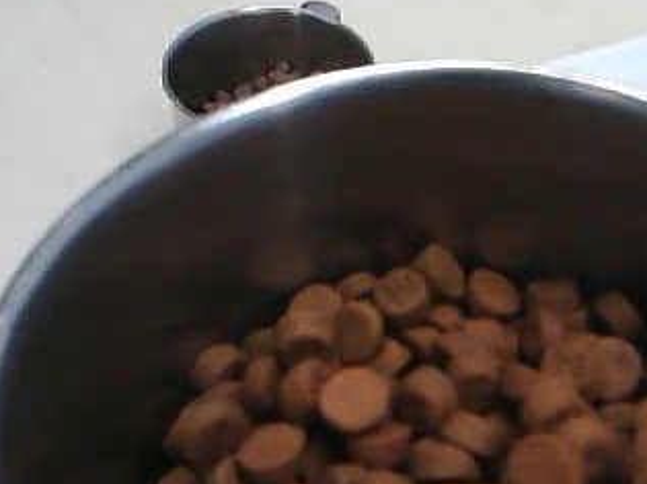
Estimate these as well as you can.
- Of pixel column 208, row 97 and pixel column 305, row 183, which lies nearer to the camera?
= pixel column 305, row 183
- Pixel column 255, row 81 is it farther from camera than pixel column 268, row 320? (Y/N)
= Y.
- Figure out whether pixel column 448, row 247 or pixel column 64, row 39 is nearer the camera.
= pixel column 448, row 247
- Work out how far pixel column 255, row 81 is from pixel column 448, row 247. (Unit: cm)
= 32.9
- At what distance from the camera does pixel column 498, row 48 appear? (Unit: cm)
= 59.8
